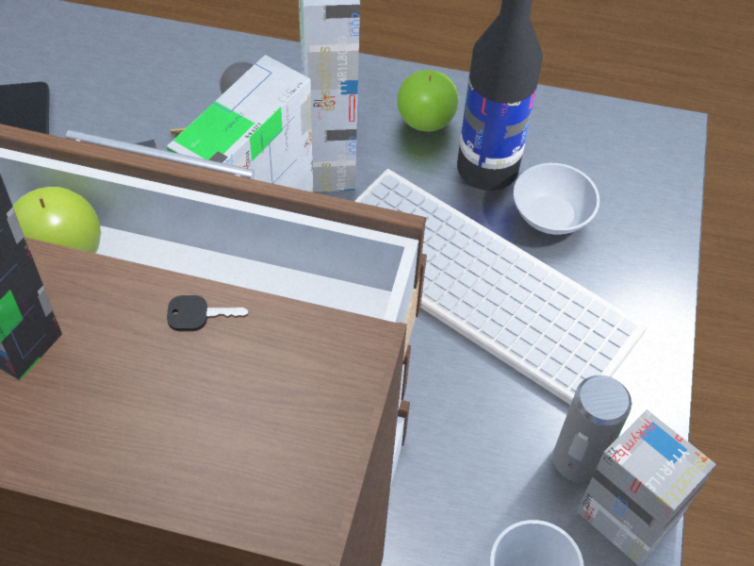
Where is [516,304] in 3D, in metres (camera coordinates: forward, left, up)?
(1.217, -0.154, -0.023)

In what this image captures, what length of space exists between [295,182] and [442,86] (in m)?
0.226

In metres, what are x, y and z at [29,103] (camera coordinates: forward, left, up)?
(1.372, 0.430, 0.222)

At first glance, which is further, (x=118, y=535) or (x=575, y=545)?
(x=575, y=545)

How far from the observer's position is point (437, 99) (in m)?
1.324

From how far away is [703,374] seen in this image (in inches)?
78.33

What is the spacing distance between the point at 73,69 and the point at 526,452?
2.483ft

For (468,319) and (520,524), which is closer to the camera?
(520,524)

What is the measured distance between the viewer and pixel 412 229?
773mm

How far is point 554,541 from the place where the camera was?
996mm

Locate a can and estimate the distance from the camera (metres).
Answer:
[591,426], 1.018 metres

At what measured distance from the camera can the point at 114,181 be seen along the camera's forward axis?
2.633 feet

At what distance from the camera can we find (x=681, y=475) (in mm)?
976

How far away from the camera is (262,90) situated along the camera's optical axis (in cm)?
113.6

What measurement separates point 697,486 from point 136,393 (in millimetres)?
537

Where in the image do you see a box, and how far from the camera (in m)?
(332, 88), 1.175 m

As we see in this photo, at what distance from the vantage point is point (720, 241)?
2.161m

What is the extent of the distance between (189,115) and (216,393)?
2.496ft
